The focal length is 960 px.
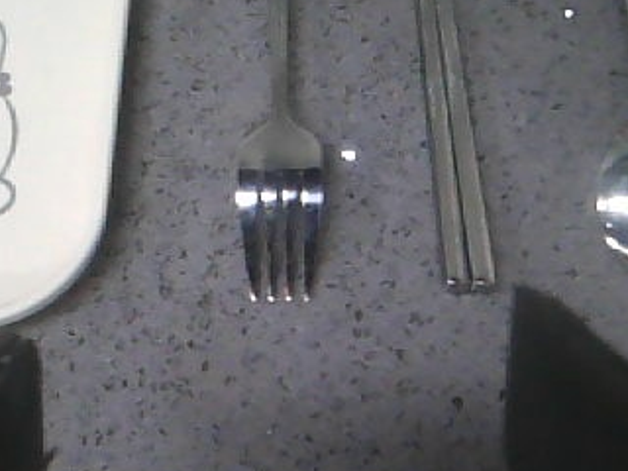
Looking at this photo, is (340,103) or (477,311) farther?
(340,103)

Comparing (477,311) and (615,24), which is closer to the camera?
(477,311)

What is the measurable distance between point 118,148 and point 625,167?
147 millimetres

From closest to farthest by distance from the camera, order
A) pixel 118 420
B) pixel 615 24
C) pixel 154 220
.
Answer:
1. pixel 118 420
2. pixel 154 220
3. pixel 615 24

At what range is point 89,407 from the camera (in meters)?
0.253

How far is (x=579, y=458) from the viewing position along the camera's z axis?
99mm

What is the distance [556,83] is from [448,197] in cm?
5.3

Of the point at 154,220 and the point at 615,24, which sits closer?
the point at 154,220

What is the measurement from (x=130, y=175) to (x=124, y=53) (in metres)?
0.042

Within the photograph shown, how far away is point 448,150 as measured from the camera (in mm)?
283

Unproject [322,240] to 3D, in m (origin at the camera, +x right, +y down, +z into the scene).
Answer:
(0.002, 0.001, 0.273)

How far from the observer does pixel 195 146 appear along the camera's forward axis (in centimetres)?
28.3

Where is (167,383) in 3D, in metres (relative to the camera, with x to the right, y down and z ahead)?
(-0.038, 0.038, 0.256)

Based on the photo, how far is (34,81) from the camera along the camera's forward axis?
287 millimetres

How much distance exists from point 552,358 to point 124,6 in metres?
0.219

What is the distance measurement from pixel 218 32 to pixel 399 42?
0.186 ft

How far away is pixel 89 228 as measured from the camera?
0.259m

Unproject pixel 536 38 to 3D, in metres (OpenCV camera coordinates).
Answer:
(0.069, -0.061, 0.301)

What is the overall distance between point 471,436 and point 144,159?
0.118m

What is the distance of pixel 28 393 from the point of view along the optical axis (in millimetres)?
110

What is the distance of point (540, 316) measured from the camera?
117mm

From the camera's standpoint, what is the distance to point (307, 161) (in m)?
0.275

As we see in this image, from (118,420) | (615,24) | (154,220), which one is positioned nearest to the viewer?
(118,420)
